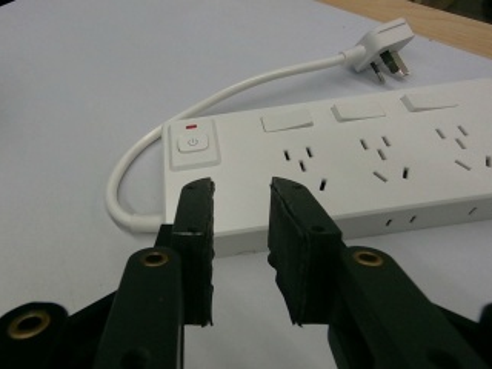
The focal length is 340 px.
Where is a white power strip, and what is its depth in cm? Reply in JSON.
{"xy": [415, 157], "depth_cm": 17.9}
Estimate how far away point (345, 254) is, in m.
0.072
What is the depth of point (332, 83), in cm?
26.1
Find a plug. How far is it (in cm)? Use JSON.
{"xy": [389, 37], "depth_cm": 23.5}
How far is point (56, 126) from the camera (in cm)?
25.8
